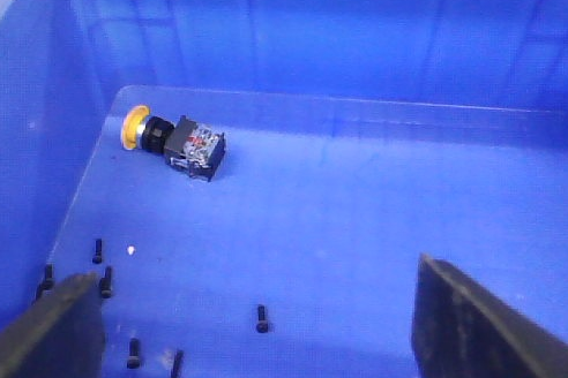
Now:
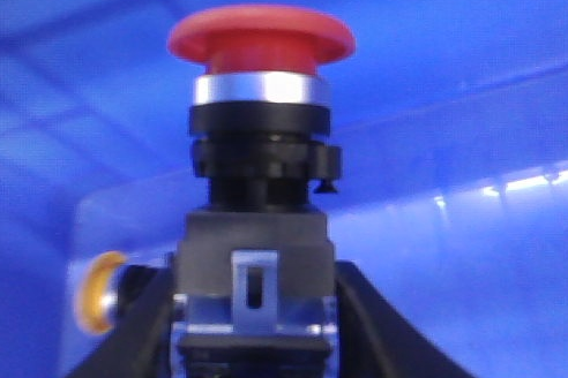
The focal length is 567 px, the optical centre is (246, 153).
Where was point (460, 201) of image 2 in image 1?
[339, 143]
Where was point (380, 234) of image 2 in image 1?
[294, 147]
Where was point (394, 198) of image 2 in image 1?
[307, 134]
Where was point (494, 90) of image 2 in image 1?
[373, 101]
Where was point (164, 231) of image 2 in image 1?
[172, 116]
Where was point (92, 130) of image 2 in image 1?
[163, 38]
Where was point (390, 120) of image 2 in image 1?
[317, 99]
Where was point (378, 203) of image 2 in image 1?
[298, 134]
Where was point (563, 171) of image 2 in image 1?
[392, 143]
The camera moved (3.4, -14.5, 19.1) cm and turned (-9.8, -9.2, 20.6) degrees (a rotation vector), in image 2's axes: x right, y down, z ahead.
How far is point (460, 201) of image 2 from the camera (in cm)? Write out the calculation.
Match in image 1: (339, 143)
Lens distortion: small
Corrected for the turn = (339, 143) rotated by (9.8, 9.2, -20.6) degrees = (409, -7)
Shift in y = -7 - 201 = -208 px
Pixels from centre = -7 - 153 = -160 px
Depth = (focal length * move down - pixels from centre * move ahead) / shift = (567 * (-14.5) - (-160) * 19.1) / (-208) = (-8221.5 - (-3056)) / (-208) = -5165.5 / (-208) = 24.8 cm
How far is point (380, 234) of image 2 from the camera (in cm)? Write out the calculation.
Match in image 1: (294, 147)
Lens distortion: small
Corrected for the turn = (294, 147) rotated by (9.8, 9.2, -20.6) degrees = (365, 15)
Shift in y = 15 - 234 = -219 px
Pixels from centre = 15 - 153 = -138 px
Depth = (focal length * move down - pixels from centre * move ahead) / shift = (567 * (-14.5) - (-138) * 19.1) / (-219) = (-8221.5 - (-2635.8)) / (-219) = -5585.7 / (-219) = 25.5 cm
